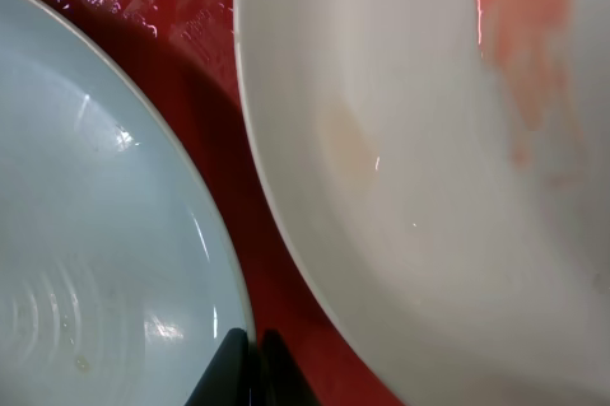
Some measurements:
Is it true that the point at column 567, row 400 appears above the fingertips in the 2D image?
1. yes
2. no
2
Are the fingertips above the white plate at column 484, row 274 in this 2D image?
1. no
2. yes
1
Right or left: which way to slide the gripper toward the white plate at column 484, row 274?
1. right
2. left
1
